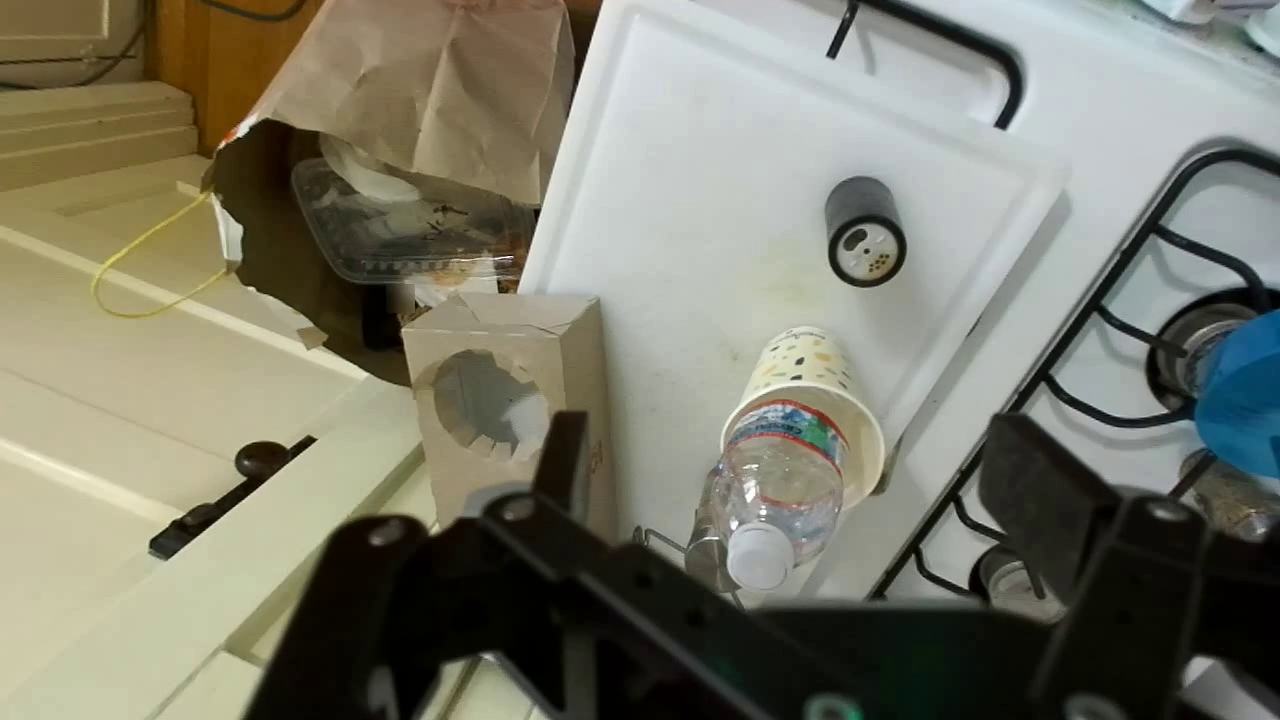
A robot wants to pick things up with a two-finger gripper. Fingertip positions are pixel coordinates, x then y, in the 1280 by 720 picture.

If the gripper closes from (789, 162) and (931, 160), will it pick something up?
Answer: No

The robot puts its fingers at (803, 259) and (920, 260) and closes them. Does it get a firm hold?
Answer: Yes

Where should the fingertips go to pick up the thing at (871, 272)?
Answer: [[807, 247], [920, 221]]

